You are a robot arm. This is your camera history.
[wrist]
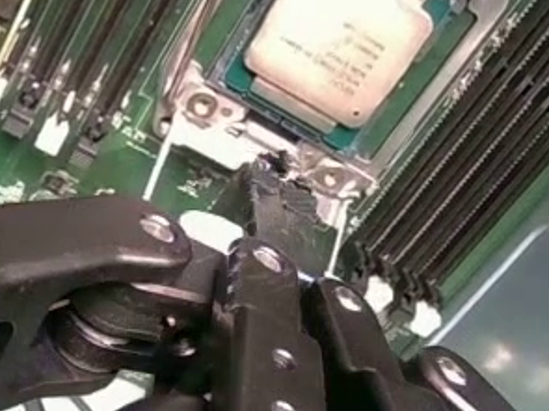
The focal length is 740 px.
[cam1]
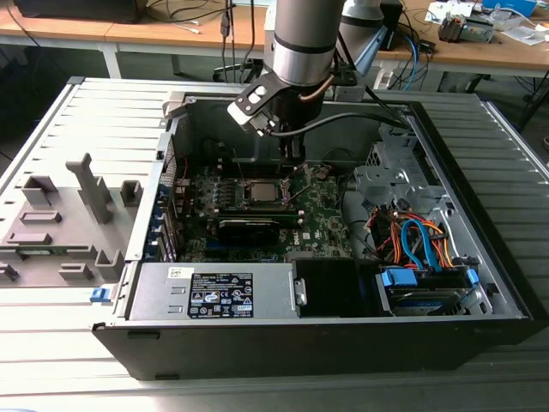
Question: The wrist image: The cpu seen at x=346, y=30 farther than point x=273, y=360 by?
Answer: About 11.7 centimetres.

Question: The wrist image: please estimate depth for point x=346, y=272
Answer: About 24.6 centimetres.

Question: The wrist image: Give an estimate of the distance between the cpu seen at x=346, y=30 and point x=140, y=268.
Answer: About 12.5 centimetres.

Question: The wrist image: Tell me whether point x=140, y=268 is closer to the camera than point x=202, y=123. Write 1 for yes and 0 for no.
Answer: 1

